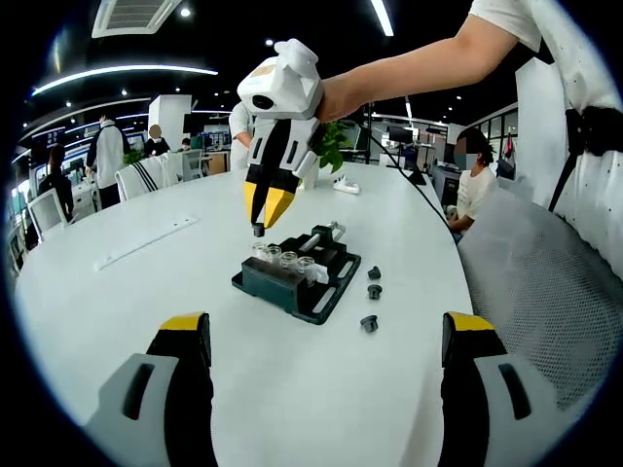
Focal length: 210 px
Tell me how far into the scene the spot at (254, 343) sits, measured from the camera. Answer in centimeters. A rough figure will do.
17 centimeters.

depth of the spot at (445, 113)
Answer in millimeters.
4458 millimeters.

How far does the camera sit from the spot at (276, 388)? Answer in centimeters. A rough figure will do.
13 centimeters.

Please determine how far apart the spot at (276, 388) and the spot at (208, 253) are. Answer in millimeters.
260 millimeters.

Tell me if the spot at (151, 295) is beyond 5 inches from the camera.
Yes.

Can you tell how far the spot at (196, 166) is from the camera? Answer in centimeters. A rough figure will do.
263 centimeters.

